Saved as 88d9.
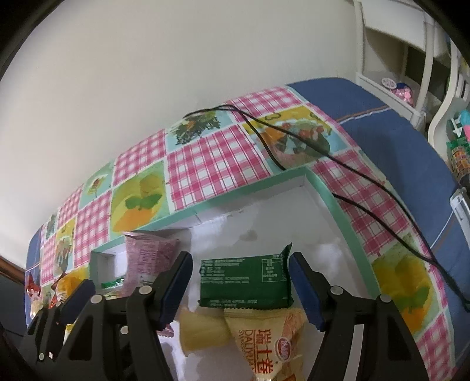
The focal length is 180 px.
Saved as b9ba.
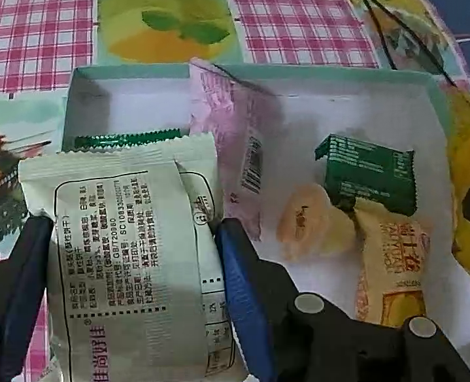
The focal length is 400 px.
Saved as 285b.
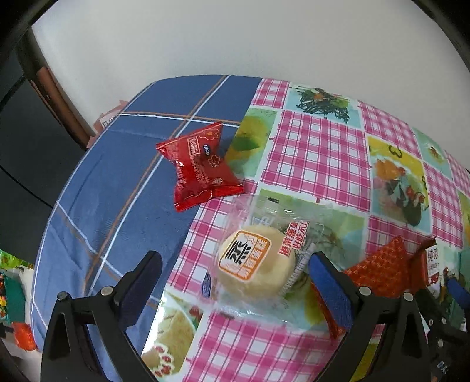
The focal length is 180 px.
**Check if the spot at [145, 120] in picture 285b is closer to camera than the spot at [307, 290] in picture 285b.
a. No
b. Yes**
a.

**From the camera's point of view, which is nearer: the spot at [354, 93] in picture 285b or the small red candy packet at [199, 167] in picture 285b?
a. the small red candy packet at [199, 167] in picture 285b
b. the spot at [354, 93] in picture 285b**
a.

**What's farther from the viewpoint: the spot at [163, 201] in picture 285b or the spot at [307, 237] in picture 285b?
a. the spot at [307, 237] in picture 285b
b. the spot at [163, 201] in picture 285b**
b.

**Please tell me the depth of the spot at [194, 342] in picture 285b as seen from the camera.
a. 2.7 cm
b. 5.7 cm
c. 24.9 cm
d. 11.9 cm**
d.

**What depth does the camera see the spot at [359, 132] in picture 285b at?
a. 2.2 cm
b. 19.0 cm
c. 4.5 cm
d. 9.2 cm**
b.

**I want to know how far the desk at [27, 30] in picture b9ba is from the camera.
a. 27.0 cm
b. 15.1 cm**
a.

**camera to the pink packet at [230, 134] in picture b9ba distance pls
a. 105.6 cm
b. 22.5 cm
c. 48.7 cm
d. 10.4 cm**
b.

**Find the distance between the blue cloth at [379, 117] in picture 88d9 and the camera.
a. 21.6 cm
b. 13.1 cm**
a.

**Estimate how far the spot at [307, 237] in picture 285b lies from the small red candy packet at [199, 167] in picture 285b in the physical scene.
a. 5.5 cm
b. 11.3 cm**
b.

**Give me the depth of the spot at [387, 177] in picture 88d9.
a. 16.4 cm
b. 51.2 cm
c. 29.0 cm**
a.

